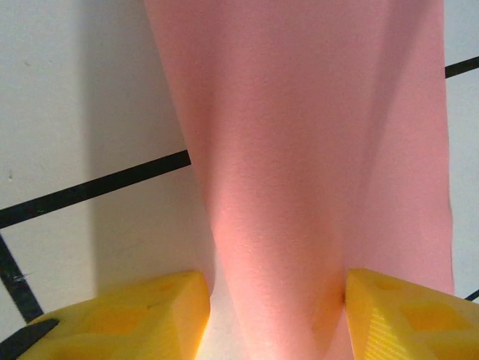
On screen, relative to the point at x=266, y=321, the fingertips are higher.
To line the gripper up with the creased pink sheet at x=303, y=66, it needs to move 8 mm to the right.
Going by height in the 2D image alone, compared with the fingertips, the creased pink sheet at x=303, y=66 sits higher.
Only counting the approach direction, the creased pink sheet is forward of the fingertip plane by 21 mm.
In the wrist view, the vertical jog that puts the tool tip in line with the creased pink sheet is 56 mm up.
